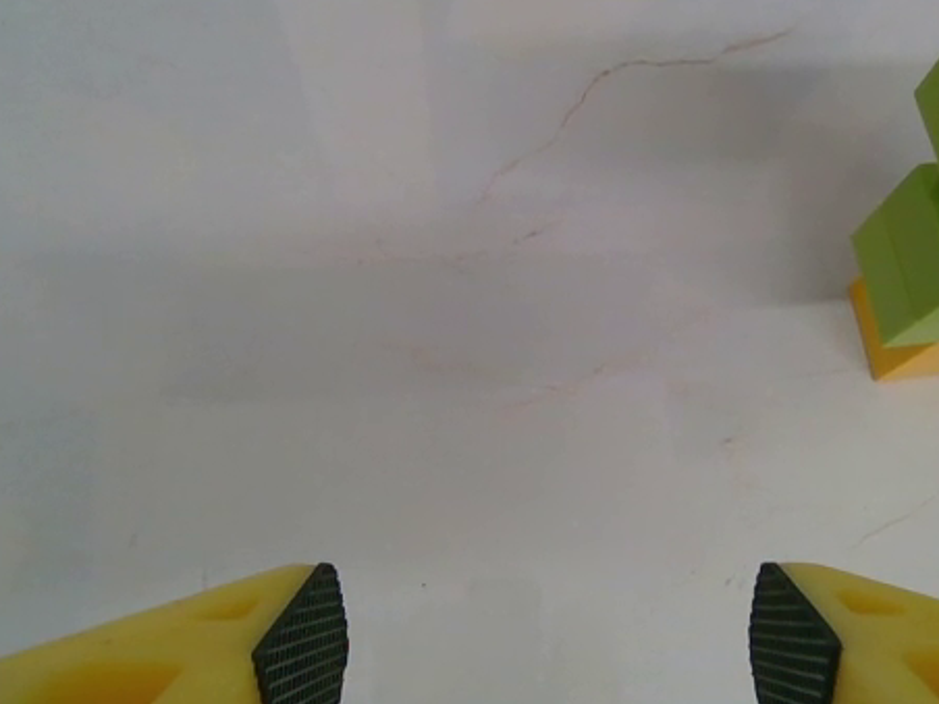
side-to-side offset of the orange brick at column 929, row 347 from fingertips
10.1 cm right

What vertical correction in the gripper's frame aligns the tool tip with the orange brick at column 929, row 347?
3.1 cm down

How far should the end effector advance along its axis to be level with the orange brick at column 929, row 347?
11.8 cm

